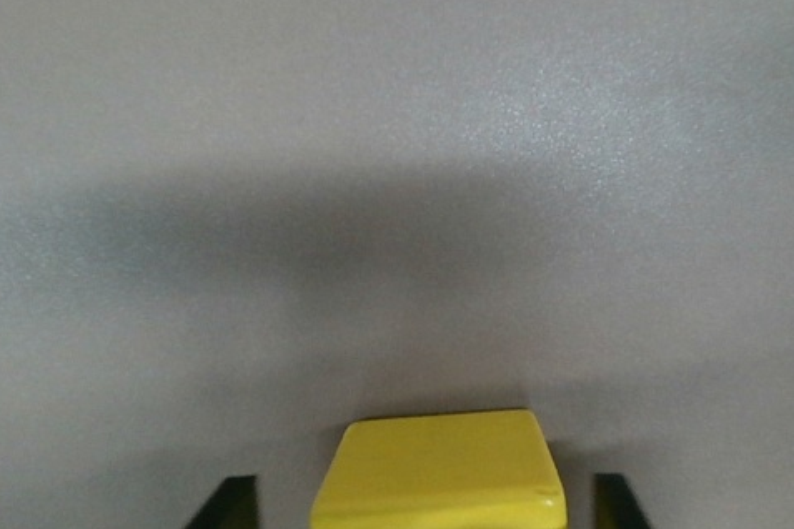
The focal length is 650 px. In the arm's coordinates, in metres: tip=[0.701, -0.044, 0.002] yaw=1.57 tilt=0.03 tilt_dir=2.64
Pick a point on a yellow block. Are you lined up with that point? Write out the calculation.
Yellow block: at (440, 518)
Going straight down, the gripper lands at: (425, 493)
Error right in the image ≈ 0.004 m
Error up in the image ≈ 0.013 m (measured in the arm's xy plane; from this camera angle, the point appears below the landing spot)
Image right, in the arm's axes = (cos(yaw), sin(yaw)) = (cos(1.57), sin(1.57)) = (0.001, 1.000)
Image up, in the arm's axes = (-sin(yaw), cos(yaw)) = (-1.000, 0.001)
Move = error right × image right + error up × image up = 0.004 × (0.001, 1.000) + 0.013 × (-1.000, 0.001) = (-0.013, 0.004) m
Target = tip + move = (0.701, -0.044) + (-0.013, 0.004) = (0.688, -0.040) m
Length of the move = √((-0.013)² + 0.004²) = 0.014 m
Lined up (within 0.02 m)? 0.014 < 0.02, so yes
